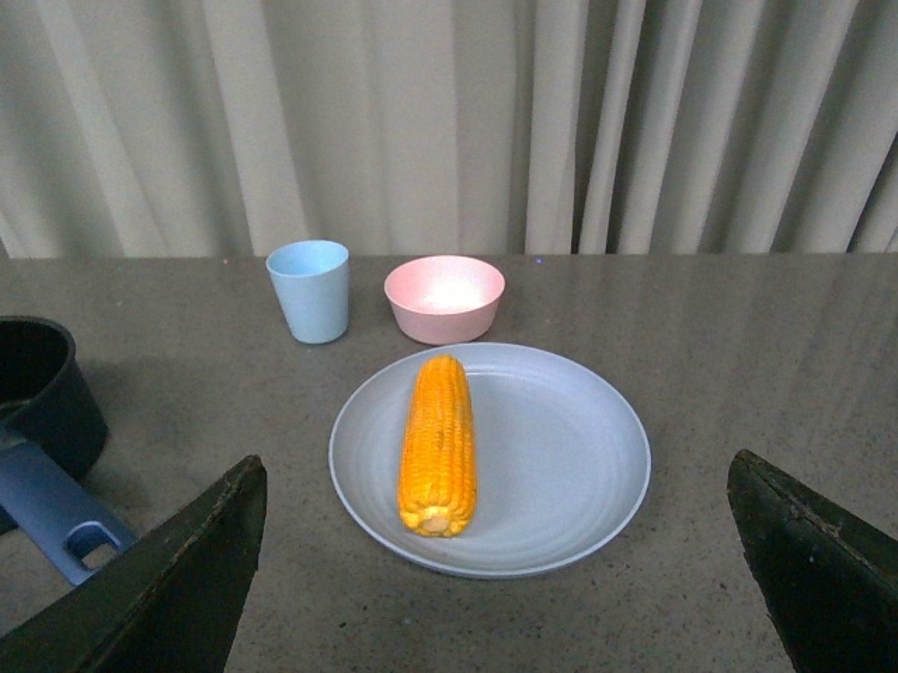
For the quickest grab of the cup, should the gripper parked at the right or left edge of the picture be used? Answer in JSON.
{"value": "left"}
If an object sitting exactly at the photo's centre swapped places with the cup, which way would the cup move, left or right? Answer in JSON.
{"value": "right"}
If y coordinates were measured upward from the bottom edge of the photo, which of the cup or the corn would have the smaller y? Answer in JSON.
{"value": "the corn"}
